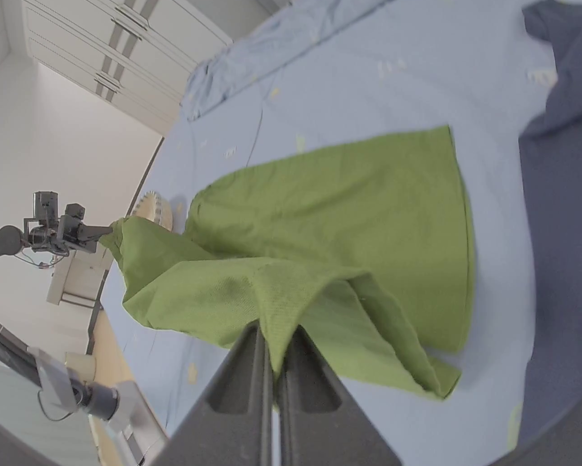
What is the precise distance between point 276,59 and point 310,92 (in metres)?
0.264

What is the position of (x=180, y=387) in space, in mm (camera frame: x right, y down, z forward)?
(-195, 291, 366)

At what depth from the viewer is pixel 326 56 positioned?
43.5 centimetres

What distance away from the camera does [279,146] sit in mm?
425

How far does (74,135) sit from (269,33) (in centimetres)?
344.7

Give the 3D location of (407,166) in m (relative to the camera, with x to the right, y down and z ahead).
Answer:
(0.138, -0.074, 0.254)

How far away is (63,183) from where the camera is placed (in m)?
2.269

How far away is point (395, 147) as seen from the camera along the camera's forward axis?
0.270 meters

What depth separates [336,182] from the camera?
31.3 cm

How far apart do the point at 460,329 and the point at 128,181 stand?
12.952 feet

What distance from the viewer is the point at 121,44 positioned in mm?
1005

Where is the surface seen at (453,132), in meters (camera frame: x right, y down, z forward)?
(0.190, -0.109, 0.225)

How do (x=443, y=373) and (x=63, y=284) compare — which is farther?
(x=63, y=284)

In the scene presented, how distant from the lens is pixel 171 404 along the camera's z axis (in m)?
0.365

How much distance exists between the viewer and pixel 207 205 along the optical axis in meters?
0.446

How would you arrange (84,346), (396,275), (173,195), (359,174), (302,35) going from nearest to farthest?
(396,275)
(359,174)
(302,35)
(173,195)
(84,346)

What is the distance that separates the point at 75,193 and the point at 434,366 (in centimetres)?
387.2

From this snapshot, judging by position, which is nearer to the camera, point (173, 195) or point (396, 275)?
point (396, 275)

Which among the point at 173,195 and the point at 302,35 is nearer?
the point at 302,35

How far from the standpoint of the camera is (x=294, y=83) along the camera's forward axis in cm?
47.8

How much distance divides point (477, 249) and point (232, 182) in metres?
0.427

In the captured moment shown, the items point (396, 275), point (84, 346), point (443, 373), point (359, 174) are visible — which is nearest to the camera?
point (443, 373)

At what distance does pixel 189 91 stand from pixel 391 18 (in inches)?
38.70
